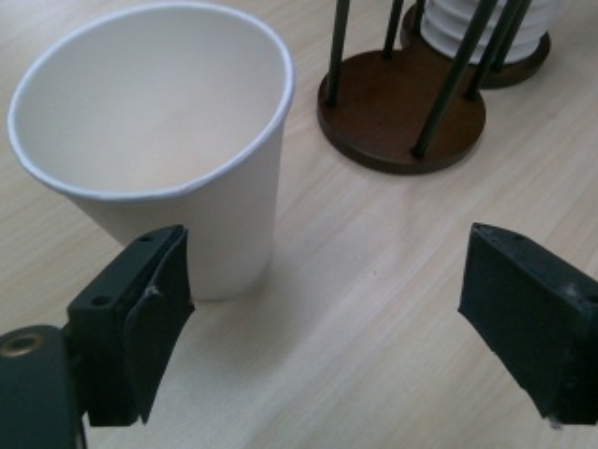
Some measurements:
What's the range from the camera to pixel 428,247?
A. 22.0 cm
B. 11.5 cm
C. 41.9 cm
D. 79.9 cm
A

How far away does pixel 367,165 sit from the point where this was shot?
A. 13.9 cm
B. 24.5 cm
B

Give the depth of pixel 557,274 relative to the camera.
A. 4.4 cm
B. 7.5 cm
B

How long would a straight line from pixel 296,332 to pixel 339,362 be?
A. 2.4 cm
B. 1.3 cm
A

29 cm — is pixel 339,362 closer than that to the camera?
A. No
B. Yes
B

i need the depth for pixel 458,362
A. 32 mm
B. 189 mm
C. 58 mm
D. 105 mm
B

